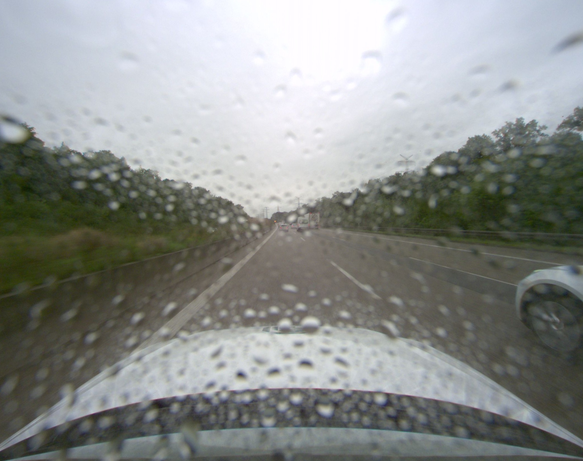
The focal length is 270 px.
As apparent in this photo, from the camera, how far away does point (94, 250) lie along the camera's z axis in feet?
16.6

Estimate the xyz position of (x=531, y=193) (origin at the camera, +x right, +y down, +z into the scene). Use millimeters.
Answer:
(17291, -2626, 20352)

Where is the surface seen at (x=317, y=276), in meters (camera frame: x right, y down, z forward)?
(0.72, 1.29, 7.93)

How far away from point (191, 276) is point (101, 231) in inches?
123

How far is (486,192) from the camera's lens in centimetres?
2238

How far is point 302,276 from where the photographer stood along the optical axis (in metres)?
7.91

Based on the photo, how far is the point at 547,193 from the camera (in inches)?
721

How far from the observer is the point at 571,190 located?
51.0ft

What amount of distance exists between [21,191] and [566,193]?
63.3m

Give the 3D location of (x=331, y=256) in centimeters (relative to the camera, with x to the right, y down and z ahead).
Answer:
(176, 116, 1239)

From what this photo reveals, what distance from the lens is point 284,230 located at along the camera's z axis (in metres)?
50.4

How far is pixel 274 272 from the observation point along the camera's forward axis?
8.60 metres

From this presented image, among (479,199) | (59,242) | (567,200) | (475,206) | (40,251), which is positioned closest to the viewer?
(40,251)

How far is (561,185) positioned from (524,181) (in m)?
3.76

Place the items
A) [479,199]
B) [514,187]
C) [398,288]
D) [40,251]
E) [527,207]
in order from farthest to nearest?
[479,199]
[514,187]
[527,207]
[398,288]
[40,251]

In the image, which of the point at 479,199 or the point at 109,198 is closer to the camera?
the point at 479,199

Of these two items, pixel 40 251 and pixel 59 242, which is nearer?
pixel 40 251

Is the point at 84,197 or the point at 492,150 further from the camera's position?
the point at 492,150

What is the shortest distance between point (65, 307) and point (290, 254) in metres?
10.2

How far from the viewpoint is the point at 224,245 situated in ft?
44.2

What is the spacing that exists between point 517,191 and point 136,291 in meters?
24.7

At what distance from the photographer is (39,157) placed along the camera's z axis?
43.9m

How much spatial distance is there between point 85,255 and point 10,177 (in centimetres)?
5240
